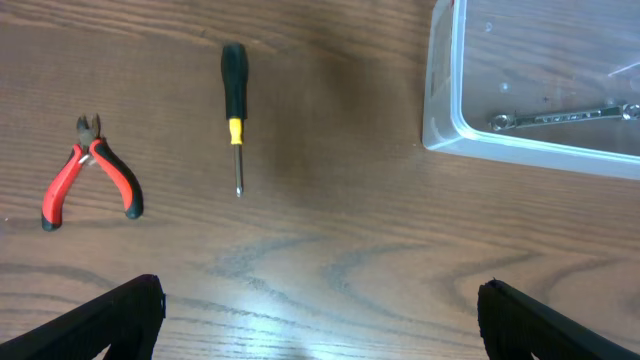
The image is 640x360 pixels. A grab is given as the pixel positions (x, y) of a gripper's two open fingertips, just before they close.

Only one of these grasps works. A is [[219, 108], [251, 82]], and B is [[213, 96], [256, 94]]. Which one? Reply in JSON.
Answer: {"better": "B", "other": "slips"}

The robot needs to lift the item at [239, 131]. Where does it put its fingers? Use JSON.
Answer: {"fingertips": [[214, 96], [256, 94]]}

